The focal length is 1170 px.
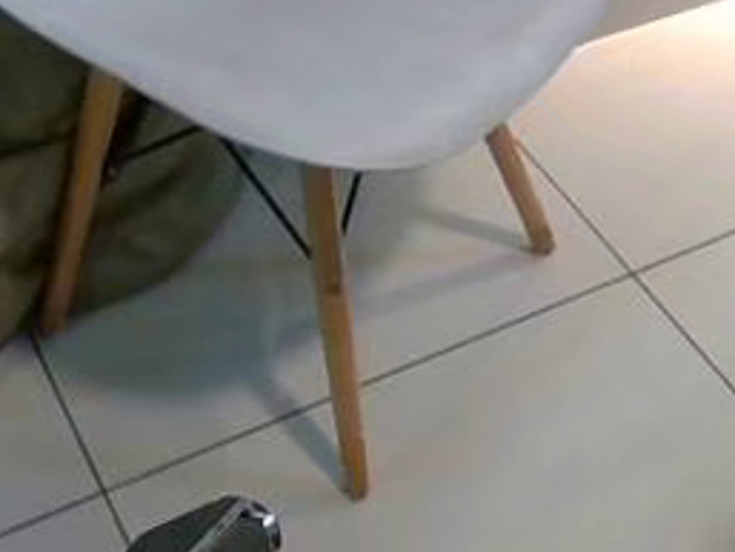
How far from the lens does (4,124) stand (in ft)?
3.009

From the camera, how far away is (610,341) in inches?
44.43

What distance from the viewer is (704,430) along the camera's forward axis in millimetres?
1058

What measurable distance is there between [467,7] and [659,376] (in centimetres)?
44.3

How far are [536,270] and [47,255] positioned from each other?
1.509 feet

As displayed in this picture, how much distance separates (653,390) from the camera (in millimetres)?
1089

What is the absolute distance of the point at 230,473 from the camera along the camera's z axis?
40.79 inches

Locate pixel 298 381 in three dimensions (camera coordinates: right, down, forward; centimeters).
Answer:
(-6.3, 9.8, 110.3)

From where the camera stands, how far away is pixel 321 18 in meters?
0.807

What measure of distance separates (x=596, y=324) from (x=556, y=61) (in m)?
0.395

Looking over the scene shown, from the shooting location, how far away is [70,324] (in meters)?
1.130

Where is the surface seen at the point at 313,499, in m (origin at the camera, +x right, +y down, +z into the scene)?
(-0.048, 0.193, 1.021)

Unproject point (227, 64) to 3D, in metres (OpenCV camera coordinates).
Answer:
(-0.084, -0.127, 0.761)

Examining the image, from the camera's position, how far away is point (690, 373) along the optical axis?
110.1cm

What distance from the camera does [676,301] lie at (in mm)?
1157
